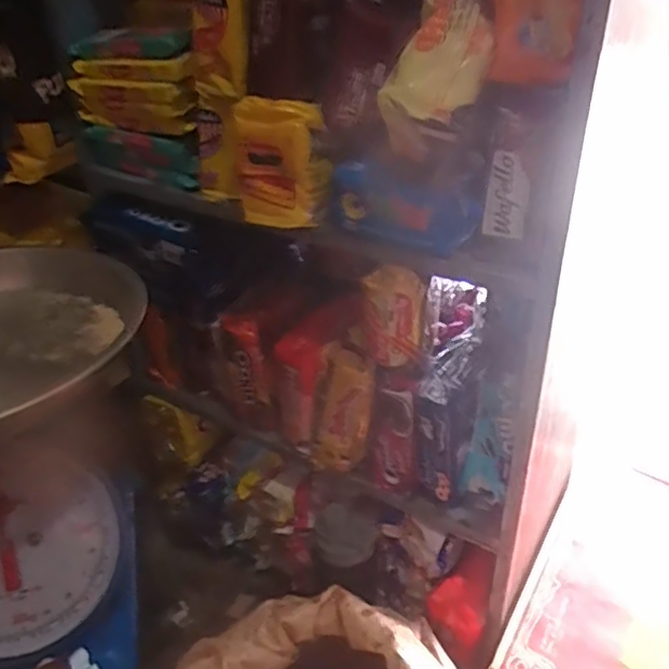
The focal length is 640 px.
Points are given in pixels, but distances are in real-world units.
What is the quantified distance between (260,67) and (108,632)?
558 millimetres

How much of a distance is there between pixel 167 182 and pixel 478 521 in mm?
494

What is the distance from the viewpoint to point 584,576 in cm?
79.5

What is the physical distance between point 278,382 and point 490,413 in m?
0.241

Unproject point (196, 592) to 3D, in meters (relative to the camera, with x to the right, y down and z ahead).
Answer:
(-0.217, 0.408, 1.016)

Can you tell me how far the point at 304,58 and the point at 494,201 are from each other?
209mm

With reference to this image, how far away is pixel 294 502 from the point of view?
2.830ft

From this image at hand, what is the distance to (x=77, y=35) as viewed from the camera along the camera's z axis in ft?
2.113

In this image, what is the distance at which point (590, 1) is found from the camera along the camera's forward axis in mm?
389

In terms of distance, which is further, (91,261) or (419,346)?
(91,261)

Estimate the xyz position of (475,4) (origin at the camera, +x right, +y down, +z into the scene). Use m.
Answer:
(0.099, -0.231, 0.451)

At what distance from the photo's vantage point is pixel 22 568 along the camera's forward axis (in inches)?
24.15

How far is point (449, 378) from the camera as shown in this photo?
0.647 metres

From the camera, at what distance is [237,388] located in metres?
0.802

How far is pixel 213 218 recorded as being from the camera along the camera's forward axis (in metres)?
0.693

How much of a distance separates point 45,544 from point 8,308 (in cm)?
24.9

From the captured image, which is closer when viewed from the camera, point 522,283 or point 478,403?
point 522,283

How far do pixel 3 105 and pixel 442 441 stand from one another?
581mm

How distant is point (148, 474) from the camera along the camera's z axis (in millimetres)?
973

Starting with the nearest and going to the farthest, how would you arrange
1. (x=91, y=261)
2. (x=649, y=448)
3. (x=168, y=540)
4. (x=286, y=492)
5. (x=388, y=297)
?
(x=388, y=297), (x=91, y=261), (x=286, y=492), (x=168, y=540), (x=649, y=448)

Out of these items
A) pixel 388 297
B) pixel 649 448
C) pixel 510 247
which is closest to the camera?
pixel 510 247

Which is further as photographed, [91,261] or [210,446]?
[210,446]

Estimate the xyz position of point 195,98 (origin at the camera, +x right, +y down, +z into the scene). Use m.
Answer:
(-0.132, -0.224, 0.612)
